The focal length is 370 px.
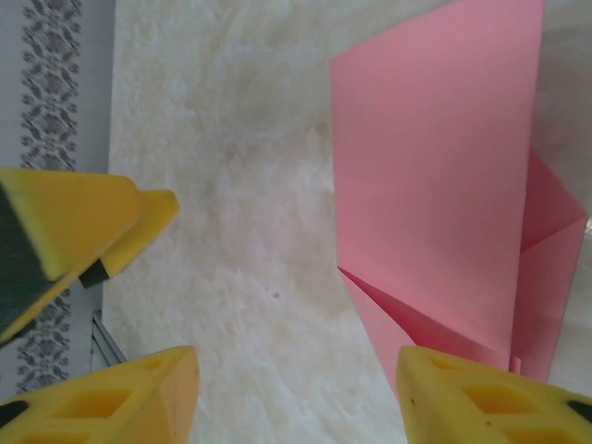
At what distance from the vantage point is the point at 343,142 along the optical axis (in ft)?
0.580

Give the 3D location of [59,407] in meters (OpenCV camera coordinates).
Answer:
(-0.041, 0.032, 0.063)

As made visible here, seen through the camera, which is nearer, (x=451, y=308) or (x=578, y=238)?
(x=578, y=238)

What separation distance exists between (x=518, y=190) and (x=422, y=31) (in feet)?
0.242

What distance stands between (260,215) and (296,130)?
0.059 m

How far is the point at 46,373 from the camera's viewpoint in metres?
0.579

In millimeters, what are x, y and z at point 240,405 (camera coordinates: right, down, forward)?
(-38, 124, 250)

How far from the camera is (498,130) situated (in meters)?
0.118

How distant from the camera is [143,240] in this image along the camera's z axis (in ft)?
0.699

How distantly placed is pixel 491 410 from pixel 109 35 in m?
0.661

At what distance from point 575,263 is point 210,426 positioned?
0.898ft

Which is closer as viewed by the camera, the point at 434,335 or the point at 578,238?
the point at 578,238

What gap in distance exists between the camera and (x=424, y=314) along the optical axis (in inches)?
5.56

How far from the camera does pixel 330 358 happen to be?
185 mm

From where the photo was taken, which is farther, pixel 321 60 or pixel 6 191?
pixel 321 60

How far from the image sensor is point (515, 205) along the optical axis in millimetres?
114

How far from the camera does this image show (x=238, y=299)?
0.254 meters
